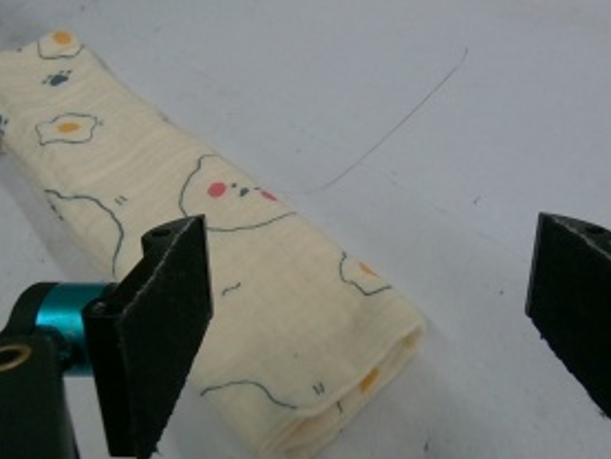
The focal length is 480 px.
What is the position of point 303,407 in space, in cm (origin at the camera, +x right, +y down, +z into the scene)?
(-0.1, 5.0, 13.6)

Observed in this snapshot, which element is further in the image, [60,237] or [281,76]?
[281,76]

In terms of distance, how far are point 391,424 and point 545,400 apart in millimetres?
50

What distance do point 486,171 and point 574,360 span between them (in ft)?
0.435

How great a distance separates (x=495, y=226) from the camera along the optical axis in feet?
0.625

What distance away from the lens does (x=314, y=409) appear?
5.40 inches

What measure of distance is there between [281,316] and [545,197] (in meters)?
0.119

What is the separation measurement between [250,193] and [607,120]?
161 mm

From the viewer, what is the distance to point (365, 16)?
0.945 feet

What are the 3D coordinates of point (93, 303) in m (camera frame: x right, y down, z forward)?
(-0.031, 0.011, 0.072)

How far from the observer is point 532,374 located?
15.7 centimetres

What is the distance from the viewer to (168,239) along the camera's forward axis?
0.089 meters

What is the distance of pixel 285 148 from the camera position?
0.238m

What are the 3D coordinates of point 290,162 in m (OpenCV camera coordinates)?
(-0.007, -0.033, 0.232)

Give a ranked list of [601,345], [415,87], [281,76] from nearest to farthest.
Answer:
1. [601,345]
2. [415,87]
3. [281,76]

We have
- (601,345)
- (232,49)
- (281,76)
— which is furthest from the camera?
(232,49)

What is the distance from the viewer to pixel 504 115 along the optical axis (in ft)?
0.729

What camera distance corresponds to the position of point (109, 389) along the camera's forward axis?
0.226 feet

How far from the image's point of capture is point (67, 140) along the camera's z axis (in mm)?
235

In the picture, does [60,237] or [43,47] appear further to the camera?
[43,47]

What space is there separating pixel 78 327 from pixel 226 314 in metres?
0.097

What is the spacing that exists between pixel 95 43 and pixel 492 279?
0.303 metres
